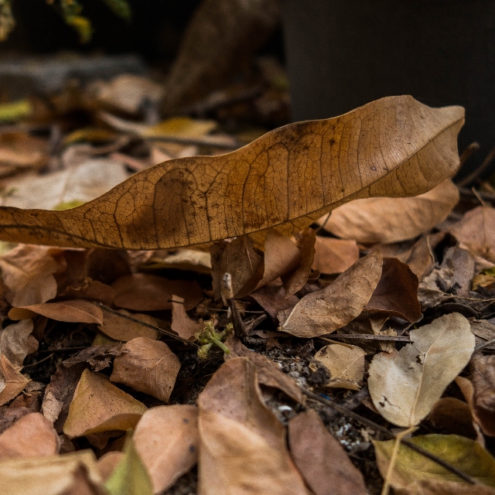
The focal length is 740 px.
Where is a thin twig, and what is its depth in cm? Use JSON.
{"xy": [388, 433], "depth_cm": 20.9}
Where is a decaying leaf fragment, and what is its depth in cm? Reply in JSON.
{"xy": [251, 185], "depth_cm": 23.3}
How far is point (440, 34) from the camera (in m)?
0.318
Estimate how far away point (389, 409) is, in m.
0.215
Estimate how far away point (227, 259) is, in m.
0.245
